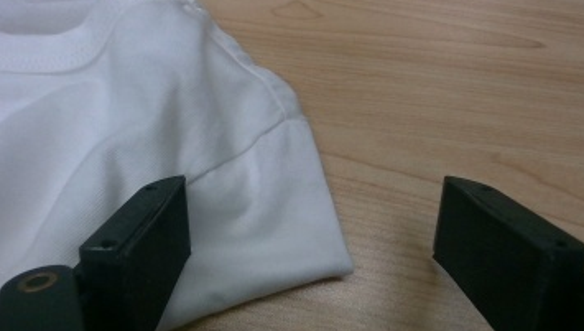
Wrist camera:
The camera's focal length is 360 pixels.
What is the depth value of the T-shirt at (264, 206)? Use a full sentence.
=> The T-shirt at (264, 206) sits 105 millimetres from the camera.
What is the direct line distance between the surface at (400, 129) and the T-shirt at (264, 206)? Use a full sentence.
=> distance from the surface at (400, 129) to the T-shirt at (264, 206) is roughly 58 millimetres
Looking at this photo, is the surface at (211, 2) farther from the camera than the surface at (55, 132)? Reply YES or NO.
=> YES
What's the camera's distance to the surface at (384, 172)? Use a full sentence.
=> The distance between the lens and the surface at (384, 172) is 121 millimetres.
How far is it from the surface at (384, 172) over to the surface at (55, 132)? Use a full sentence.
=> A straight line from the surface at (384, 172) to the surface at (55, 132) would be 100 millimetres long.
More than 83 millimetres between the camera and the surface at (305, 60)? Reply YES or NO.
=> YES
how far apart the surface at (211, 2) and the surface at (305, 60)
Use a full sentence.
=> The vector from the surface at (211, 2) to the surface at (305, 60) has a length of 50 millimetres.
